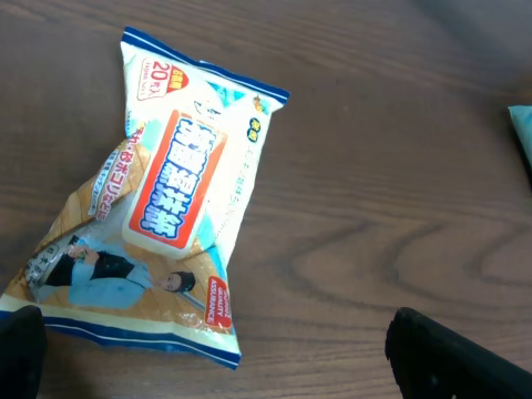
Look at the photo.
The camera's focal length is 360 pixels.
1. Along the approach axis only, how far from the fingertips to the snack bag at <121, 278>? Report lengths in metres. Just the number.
0.092
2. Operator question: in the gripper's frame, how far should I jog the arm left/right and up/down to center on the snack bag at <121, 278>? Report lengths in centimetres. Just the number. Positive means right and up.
[-5.2, -5.7]
